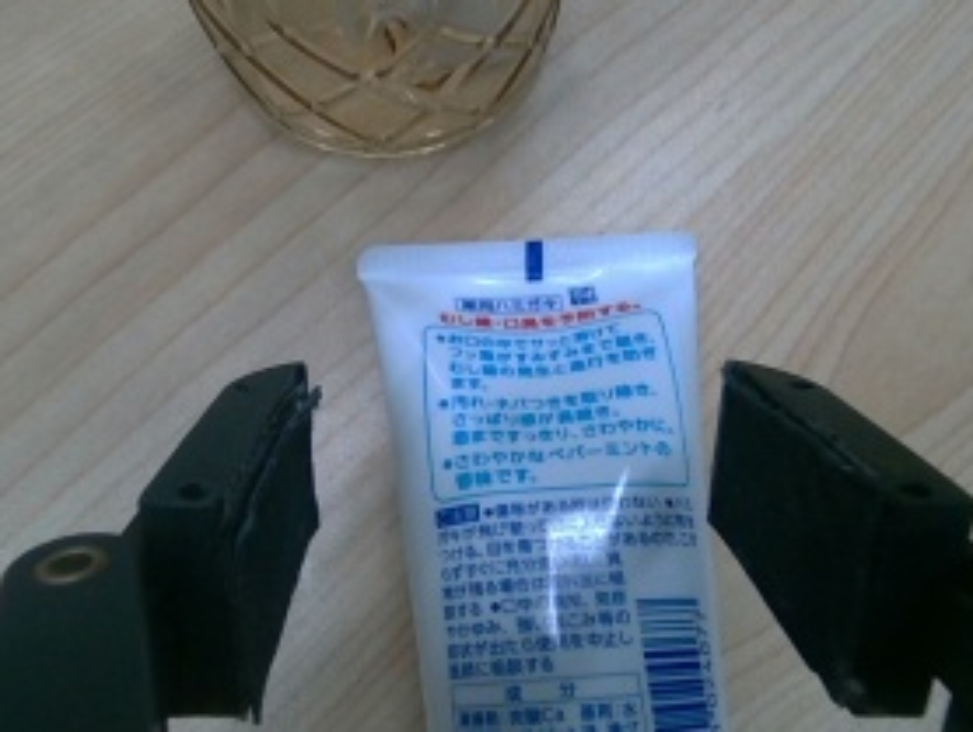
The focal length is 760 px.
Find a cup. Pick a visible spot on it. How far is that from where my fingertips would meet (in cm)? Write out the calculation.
Where the fingertips would meet: at (503, 418), depth ≈ 11.2 cm
Cup: at (379, 47), depth ≈ 12.1 cm
Forward = object depth − fingertip depth = 12.1 − 11.2 = 0.9 cm
Right of the fingertips ≈ -1.9 cm
Down from the fingertips ≈ -5.9 cm
Distance = √(forward² + right² + down²) = √(0.9² + (-1.9)² + (-5.9)²) = 6.3 cm
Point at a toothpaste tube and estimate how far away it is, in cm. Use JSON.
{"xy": [540, 330], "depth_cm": 13.3}
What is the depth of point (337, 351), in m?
0.14
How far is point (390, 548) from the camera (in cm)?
13.6
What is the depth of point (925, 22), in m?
0.16
